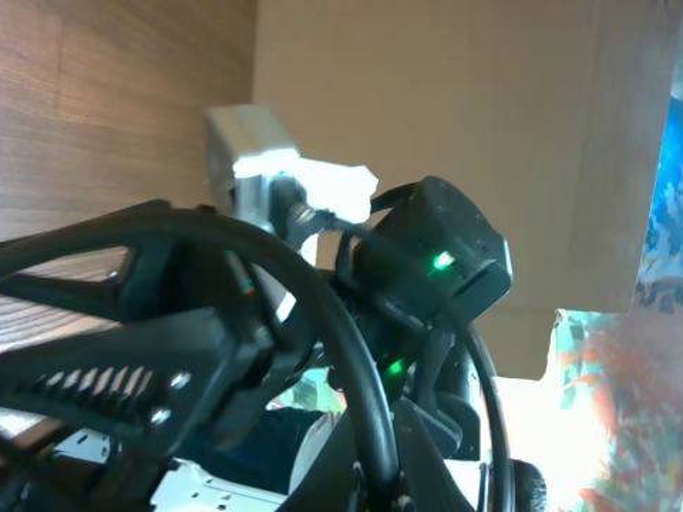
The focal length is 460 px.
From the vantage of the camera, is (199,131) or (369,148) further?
(369,148)

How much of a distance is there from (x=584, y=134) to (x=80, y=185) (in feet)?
2.59

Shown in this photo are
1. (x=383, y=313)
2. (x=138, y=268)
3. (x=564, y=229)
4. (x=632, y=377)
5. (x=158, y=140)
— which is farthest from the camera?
(x=632, y=377)

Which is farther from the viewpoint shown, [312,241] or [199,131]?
[199,131]

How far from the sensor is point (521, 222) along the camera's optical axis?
0.85m

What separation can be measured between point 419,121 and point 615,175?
0.38 m

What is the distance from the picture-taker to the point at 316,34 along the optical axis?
88.1cm

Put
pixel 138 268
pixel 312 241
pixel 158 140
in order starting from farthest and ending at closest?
1. pixel 158 140
2. pixel 138 268
3. pixel 312 241

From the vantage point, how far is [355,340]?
0.264ft

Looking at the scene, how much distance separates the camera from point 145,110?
0.63 meters

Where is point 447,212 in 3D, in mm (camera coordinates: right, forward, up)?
(52, 223, 21)

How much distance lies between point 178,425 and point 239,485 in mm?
319

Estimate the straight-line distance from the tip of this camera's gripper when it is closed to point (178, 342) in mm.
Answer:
96

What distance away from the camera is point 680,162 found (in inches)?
77.74

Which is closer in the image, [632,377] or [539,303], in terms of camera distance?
[539,303]

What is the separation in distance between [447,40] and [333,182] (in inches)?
30.58

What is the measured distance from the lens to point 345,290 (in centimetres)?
25.8

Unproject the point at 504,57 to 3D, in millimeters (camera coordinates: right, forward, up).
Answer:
(297, 813, 361)

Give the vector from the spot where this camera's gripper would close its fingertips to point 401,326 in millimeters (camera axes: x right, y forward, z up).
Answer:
(26, 158, -5)

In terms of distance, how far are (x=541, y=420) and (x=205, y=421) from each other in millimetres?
2535

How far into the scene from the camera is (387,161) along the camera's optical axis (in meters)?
0.89

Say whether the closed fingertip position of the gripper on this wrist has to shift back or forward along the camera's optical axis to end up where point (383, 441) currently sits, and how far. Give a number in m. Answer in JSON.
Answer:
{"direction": "back", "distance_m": 0.021}

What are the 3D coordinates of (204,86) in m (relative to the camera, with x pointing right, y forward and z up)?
(-0.217, 0.757, 0.271)

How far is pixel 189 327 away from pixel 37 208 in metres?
0.41

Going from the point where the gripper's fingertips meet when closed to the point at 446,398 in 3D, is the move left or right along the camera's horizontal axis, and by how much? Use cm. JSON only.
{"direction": "right", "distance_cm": 5.3}

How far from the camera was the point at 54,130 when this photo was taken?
49.7 centimetres

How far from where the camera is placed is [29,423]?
0.51 metres
